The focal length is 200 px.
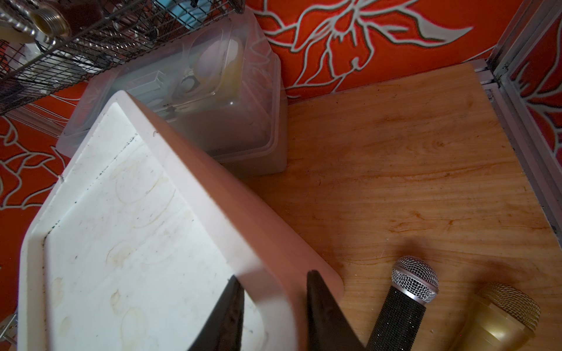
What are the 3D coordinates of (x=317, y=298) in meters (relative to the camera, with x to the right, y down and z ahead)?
(0.016, 0.045, 0.075)

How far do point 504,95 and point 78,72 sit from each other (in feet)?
2.244

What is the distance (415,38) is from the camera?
357 mm

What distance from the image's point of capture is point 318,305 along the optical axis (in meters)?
0.072

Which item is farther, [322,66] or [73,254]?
[322,66]

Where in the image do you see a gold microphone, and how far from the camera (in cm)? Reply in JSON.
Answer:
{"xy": [498, 318], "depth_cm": 21.0}

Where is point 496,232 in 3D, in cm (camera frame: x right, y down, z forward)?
(30.0, 7.8, 26.6)

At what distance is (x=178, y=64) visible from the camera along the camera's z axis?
0.320 m

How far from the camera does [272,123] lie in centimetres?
32.4

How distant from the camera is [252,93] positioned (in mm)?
283

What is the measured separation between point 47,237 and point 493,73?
29.83 inches

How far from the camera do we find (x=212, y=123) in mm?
284

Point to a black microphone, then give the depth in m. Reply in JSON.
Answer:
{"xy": [401, 306], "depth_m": 0.245}

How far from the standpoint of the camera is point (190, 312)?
0.430ft

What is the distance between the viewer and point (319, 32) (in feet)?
1.191

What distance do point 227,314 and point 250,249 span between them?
25 millimetres

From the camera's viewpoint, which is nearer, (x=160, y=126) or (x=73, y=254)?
(x=160, y=126)

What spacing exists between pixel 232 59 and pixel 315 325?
30.2cm

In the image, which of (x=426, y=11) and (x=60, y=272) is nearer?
(x=60, y=272)
